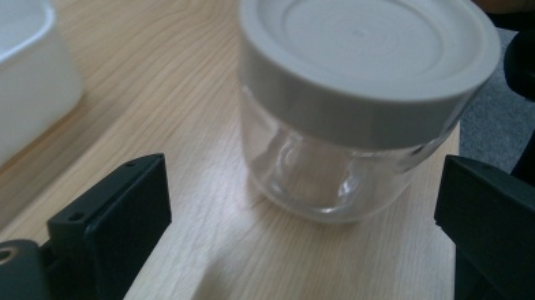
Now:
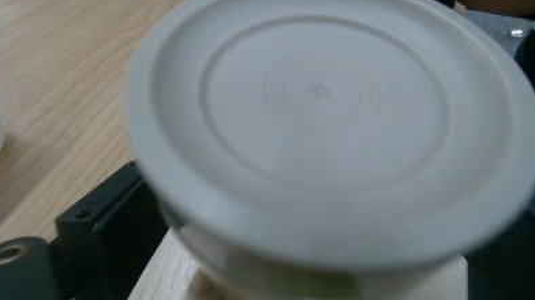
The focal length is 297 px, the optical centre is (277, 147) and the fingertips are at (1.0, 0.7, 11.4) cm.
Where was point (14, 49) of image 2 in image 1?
[77, 25]
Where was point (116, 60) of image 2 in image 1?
[165, 37]
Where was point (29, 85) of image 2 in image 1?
[93, 53]
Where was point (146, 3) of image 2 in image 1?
out of view
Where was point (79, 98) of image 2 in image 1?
[136, 65]
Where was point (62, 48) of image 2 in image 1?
[117, 25]
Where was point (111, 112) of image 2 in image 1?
[164, 76]
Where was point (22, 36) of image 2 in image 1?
[82, 14]
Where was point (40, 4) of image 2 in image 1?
out of view
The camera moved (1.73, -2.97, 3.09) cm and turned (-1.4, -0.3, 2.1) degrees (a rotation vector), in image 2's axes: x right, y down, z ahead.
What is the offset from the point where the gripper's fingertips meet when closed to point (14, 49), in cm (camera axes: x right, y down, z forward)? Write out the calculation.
Match in image 1: (77, 25)
Lens distortion: small
Without the rotation = (77, 25) rotated by (1.4, 0.3, -2.1) degrees = (73, 24)
Parallax in x = 73 - 14 = 59 px
Pixels from centre = 73 - 277 = -204 px
Depth = (focal length × move right - pixels from centre × move ahead) / parallax = (297 × 1.73 - (-204) × 3.09) / 59 = (513.81 - (-630.36)) / 59 = 1144.17 / 59 = 19.4 cm
Right of the camera = (x - centre x) × depth / focal length = (14 - 277) × 19.4 / 297 = -17.2 cm
Down from the camera = (y - centre y) × depth / focal length = (49 - 147) × 19.4 / 297 = -6.4 cm
Offset = (right, down, depth) - fingertips = (-17.2, -6.4, 19.4) - (1.0, 0.7, 11.4) = (-18.2, -7.1, 8.0) cm
Would the fingertips close on that exact spot? no
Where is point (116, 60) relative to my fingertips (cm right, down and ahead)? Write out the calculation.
Match in image 1: (165, 37)
Lens distortion: small
Without the rotation = (165, 37) rotated by (1.4, 0.3, -2.1) degrees = (162, 33)
Parallax in x = 162 - 116 = 46 px
Pixels from centre = 162 - 277 = -115 px
Depth = (focal length × move right - pixels from centre × move ahead) / parallax = (297 × 1.73 - (-115) × 3.09) / 46 = (513.81 - (-355.35)) / 46 = 869.16 / 46 = 18.9 cm
Right of the camera = (x - centre x) × depth / focal length = (116 - 277) × 18.9 / 297 = -10.2 cm
Down from the camera = (y - centre y) × depth / focal length = (60 - 147) × 18.9 / 297 = -5.5 cm
Offset = (right, down, depth) - fingertips = (-10.2, -5.5, 18.9) - (1.0, 0.7, 11.4) = (-11.2, -6.2, 7.5) cm
Would the fingertips close on that exact spot? no
